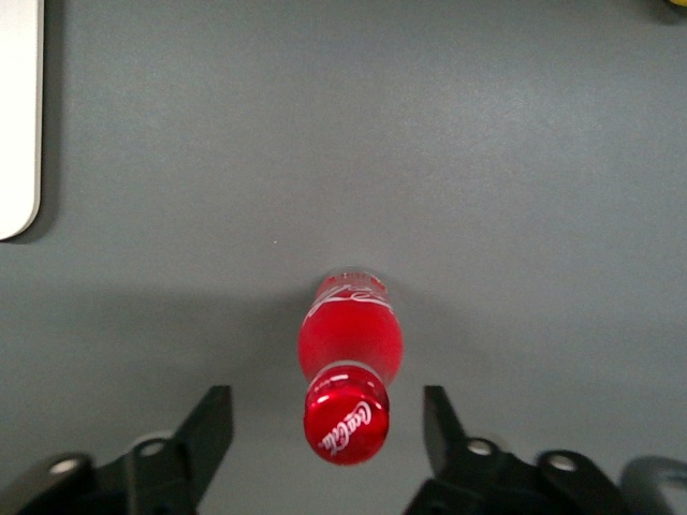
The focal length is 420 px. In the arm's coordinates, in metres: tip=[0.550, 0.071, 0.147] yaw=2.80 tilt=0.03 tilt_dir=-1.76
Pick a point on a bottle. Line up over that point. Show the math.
Bottle: at (346, 355)
Spot straight below the gripper: (322, 400)
Offset right in the image ≈ 0.009 m
Offset up in the image ≈ 0.013 m
Image right, in the arm's axes = (cos(yaw), sin(yaw)) = (cos(2.80), sin(2.80)) = (-0.942, 0.335)
Image up, in the arm's axes = (-sin(yaw), cos(yaw)) = (-0.335, -0.942)
Move = offset right * image right + offset up * image up = 0.009 * (-0.942, 0.335) + 0.013 * (-0.335, -0.942) = (-0.013, -0.009) m
Target = tip + move = (0.550, 0.071) + (-0.013, -0.009) = (0.537, 0.062) m
Distance to move = sqrt((-0.013)^2 + (-0.009)^2) = 0.016 m
Lined up before the move (within 0.02 m)? 0.016 < 0.02, so yes
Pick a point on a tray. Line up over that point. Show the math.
Tray: at (16, 119)
Spot straight below the gripper: (322, 400)
Offset right in the image ≈ -0.228 m
Offset up in the image ≈ 0.143 m
Image right, in the arm's axes = (cos(yaw), sin(yaw)) = (cos(2.80), sin(2.80)) = (-0.942, 0.335)
Image up, in the arm's axes = (-sin(yaw), cos(yaw)) = (-0.335, -0.942)
Move = offset right * image right + offset up * image up = -0.228 * (-0.942, 0.335) + 0.143 * (-0.335, -0.942) = (0.167, -0.211) m
Target = tip + move = (0.550, 0.071) + (0.167, -0.211) = (0.717, -0.140) m
Distance to move = sqrt(0.167^2 + (-0.211)^2) = 0.269 m
Lined up before the move (within 0.02 m)? 0.269 >= 0.02, so no
